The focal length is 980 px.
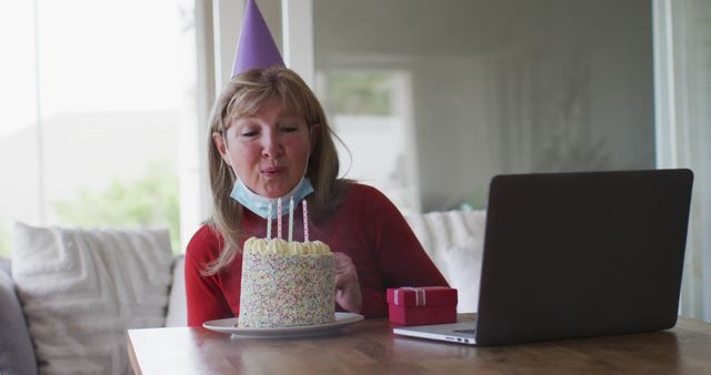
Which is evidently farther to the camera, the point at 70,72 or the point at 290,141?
the point at 70,72

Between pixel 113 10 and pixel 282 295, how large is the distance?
3784 mm

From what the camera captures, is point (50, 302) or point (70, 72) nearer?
point (50, 302)

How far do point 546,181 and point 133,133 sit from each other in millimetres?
4162

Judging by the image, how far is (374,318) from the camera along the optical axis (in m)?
1.61

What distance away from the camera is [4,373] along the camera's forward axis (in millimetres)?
2471

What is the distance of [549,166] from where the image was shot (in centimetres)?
356

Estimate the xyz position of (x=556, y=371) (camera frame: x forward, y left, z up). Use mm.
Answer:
(1049, -216, -198)

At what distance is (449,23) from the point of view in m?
3.41

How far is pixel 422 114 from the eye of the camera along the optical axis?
11.1 ft

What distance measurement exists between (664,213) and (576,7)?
7.95ft

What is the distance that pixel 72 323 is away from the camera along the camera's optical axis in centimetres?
269

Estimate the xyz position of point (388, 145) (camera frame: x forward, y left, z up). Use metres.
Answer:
(3.37, -0.11, 0.14)

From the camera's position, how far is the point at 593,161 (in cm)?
361

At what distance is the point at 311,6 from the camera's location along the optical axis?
3229 mm

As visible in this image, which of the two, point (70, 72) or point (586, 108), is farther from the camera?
point (70, 72)

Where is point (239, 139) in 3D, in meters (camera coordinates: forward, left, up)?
(1.68, 0.20, 0.08)

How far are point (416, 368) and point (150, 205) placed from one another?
17.4 ft

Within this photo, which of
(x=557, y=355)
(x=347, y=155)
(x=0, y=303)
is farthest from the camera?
(x=347, y=155)

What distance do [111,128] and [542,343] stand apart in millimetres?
4028

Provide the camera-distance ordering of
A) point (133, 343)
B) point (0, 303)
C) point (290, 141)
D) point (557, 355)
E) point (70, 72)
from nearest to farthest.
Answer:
point (557, 355)
point (133, 343)
point (290, 141)
point (0, 303)
point (70, 72)

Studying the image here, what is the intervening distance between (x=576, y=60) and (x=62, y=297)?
199 cm

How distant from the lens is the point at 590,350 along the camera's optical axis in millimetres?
1188
